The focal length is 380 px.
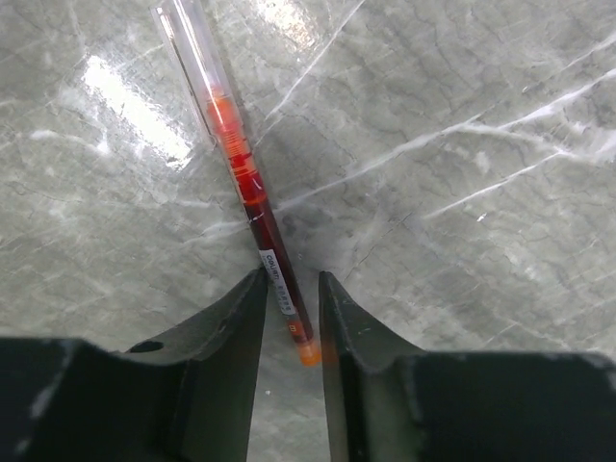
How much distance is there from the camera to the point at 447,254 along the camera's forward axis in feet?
0.522

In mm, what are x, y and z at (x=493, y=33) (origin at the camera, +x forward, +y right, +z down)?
(129, 65, -69)

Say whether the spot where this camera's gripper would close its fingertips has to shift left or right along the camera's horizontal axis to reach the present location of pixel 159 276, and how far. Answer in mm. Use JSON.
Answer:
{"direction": "left", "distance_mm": 52}

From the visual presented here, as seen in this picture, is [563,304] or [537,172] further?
[563,304]

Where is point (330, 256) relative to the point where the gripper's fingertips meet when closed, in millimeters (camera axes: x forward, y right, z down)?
(4, 16, -8)

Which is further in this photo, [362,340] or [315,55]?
[315,55]

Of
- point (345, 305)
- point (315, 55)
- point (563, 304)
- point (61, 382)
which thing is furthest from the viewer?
point (563, 304)

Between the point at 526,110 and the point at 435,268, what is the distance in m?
0.070

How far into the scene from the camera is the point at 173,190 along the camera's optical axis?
5.34 inches

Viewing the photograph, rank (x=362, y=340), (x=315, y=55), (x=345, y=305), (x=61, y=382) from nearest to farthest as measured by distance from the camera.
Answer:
(x=61, y=382)
(x=362, y=340)
(x=345, y=305)
(x=315, y=55)

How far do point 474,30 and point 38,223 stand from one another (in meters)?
0.168

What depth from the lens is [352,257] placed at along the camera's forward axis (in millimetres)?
154

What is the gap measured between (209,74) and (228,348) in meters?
0.089

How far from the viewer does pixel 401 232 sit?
0.153 metres

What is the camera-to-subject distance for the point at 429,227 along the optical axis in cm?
15.4

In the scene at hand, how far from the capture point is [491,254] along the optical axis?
0.162 meters

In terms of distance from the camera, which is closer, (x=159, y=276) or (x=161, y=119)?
(x=161, y=119)

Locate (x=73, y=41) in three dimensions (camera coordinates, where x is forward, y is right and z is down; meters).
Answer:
(0.115, -0.072, -0.059)

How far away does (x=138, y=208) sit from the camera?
0.448ft

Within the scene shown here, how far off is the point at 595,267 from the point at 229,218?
16.6 cm

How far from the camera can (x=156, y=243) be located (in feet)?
0.467

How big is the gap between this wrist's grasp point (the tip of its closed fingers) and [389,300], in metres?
0.046

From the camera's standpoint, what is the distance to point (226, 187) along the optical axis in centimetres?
13.8

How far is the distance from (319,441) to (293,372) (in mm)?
48

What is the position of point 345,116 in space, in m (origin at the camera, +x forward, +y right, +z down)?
(0.134, 0.014, -0.041)

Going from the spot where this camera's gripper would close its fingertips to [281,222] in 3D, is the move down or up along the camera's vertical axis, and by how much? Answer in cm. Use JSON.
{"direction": "up", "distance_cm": 2.2}

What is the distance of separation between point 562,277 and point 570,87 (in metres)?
0.084
